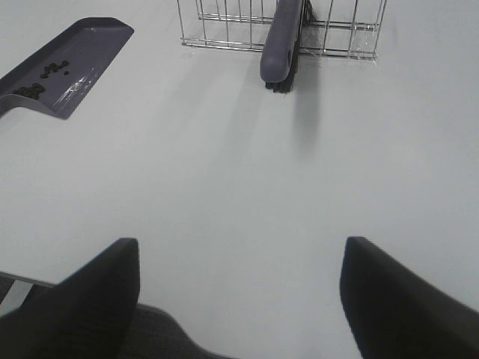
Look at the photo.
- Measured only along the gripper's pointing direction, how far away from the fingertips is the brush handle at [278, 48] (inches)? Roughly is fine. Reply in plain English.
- 10 inches forward.
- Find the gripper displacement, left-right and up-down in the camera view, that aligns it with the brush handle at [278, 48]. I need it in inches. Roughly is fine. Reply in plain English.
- About 2 inches right and 2 inches up.
